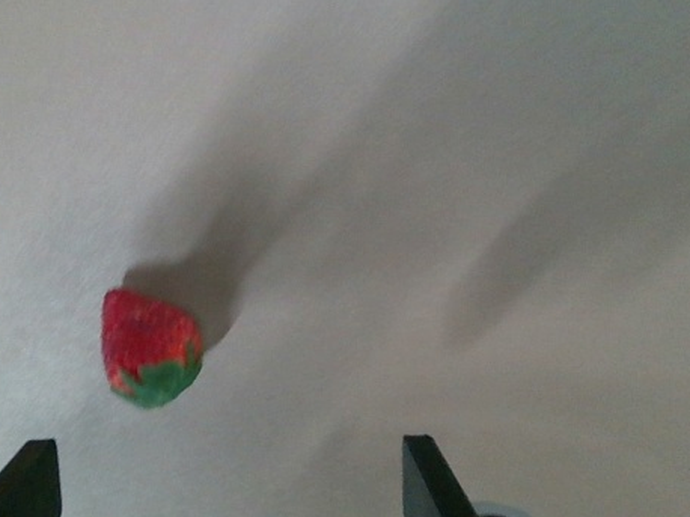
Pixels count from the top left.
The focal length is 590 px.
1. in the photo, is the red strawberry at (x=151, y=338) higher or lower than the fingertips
Higher.
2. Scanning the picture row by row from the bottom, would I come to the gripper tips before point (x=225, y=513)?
No.
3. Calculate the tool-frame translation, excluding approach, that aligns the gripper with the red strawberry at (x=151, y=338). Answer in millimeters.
Left by 26 millimeters; up by 24 millimeters.
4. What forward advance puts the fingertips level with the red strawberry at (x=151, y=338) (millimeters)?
~20 millimeters.
